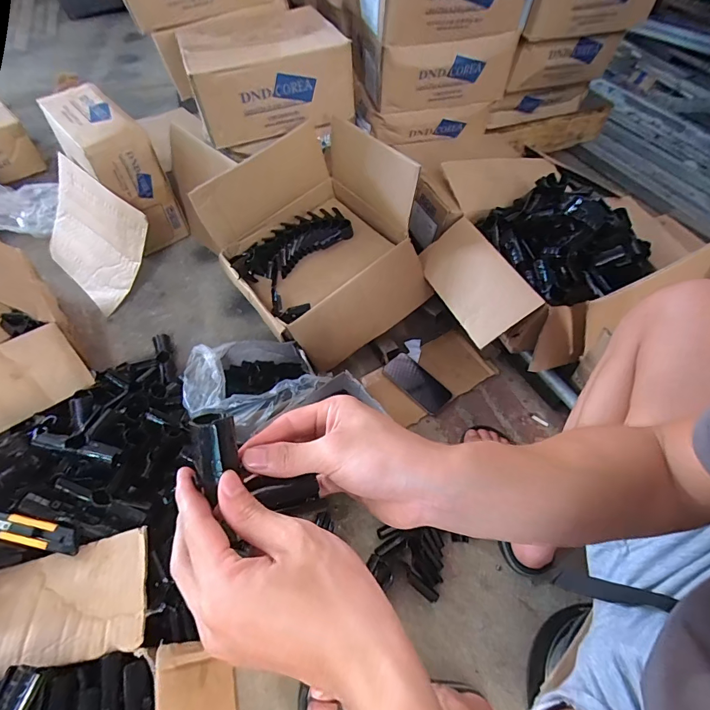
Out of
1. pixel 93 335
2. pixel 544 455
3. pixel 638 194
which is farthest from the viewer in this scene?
pixel 638 194

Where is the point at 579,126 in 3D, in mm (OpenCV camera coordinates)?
(660, -675, 1157)

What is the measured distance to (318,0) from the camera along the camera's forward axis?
1180mm

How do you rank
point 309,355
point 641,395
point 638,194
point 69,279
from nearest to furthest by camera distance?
1. point 641,395
2. point 309,355
3. point 69,279
4. point 638,194

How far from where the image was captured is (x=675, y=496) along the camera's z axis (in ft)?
0.979

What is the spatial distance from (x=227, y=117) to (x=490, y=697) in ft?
3.620

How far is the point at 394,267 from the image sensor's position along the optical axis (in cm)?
76.8

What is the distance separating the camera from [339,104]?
0.873 m

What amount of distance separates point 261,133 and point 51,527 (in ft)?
2.668

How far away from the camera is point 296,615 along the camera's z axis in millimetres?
191

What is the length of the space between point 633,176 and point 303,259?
1.214 metres

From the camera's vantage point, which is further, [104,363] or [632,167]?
[632,167]

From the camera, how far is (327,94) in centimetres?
84.9

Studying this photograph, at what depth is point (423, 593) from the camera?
23.81 inches

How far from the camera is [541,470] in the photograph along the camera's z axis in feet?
0.930

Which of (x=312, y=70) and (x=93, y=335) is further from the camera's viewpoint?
(x=93, y=335)

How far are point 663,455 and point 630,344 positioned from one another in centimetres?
20.2

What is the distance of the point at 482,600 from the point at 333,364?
0.482 meters

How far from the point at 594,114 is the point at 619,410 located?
107.9 centimetres

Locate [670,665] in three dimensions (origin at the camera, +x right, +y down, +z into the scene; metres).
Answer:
(0.224, 0.220, 0.279)

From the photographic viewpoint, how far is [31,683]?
1.280 feet

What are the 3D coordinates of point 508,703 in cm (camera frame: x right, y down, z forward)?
(21.2, 48.2, 54.3)
